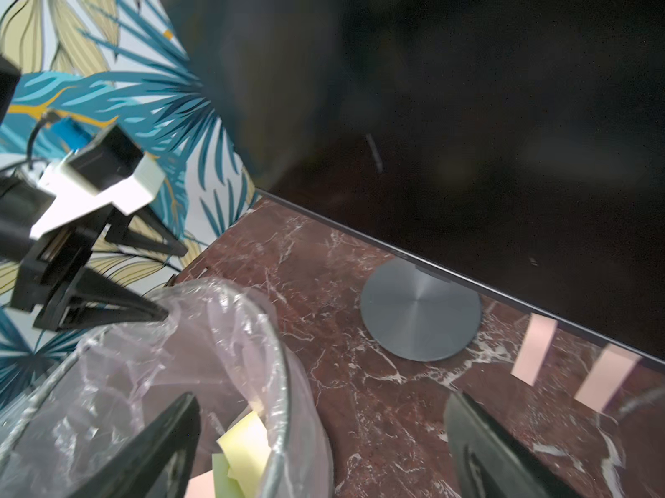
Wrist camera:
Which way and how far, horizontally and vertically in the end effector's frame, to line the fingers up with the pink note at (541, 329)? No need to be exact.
9in right; 4in down
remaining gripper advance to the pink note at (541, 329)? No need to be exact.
6in
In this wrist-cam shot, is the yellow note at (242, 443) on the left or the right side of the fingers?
left
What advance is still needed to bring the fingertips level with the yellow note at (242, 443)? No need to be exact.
6in
